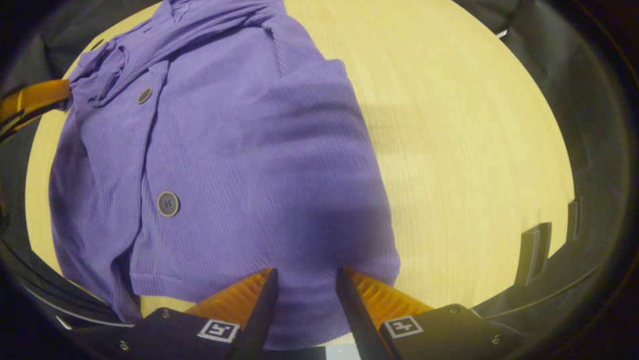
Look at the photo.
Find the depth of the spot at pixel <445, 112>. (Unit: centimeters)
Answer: Approx. 16.7 cm.
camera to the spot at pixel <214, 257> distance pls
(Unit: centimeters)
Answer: Approx. 13.2 cm.
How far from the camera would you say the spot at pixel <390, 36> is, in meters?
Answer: Approx. 0.190 m.
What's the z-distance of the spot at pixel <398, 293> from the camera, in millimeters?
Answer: Approx. 99 mm.
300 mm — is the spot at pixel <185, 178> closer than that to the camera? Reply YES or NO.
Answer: YES.
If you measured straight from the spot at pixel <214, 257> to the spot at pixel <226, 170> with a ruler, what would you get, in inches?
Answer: Approx. 2.9 in.
